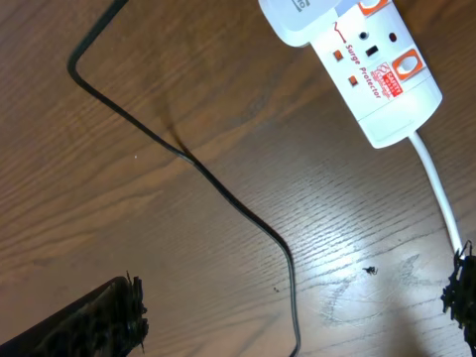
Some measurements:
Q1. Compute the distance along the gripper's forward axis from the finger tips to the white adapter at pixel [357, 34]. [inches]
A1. 7.4 inches

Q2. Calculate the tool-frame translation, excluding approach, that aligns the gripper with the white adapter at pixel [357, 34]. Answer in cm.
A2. 5.3 centimeters to the right, then 6.9 centimeters up

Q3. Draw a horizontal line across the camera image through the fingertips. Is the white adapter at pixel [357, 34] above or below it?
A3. above

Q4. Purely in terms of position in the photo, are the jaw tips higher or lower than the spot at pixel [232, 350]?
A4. higher

